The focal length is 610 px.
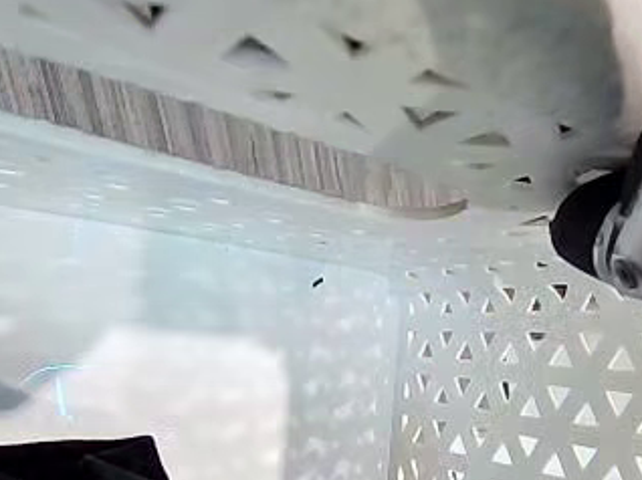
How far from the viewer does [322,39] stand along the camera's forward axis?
0.218 feet

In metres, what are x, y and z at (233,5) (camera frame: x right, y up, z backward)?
(-0.008, 0.023, -0.063)

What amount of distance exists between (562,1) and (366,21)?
0.066 ft

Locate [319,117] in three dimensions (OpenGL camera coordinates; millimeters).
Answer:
(0, 15, -79)

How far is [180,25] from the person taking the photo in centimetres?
6.5

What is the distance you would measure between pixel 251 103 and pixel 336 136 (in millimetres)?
12

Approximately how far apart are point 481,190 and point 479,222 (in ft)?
0.29

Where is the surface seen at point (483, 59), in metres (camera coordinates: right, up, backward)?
(0.019, 0.021, -0.069)

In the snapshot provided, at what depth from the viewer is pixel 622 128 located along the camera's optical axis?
77 mm

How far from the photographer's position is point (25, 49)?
72mm

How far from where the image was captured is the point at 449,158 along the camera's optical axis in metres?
0.09

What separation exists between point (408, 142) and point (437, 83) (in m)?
0.01

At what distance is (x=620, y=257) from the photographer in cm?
8.2

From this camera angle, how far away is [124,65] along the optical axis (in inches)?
2.85

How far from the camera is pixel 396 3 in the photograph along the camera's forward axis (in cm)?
6.2

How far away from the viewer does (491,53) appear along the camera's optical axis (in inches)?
2.68
